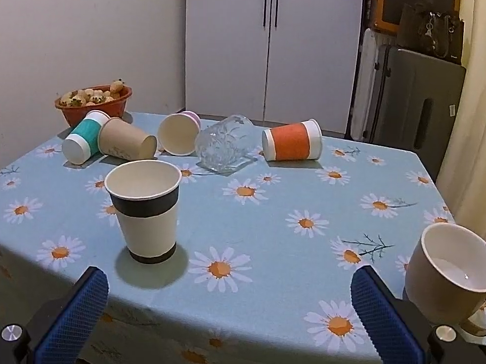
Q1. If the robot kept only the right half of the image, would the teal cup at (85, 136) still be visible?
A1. no

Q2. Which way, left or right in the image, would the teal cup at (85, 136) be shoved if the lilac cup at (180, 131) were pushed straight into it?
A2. left

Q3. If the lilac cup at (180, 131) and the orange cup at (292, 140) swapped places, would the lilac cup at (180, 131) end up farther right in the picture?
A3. yes

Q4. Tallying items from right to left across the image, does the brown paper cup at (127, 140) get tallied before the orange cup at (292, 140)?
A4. no

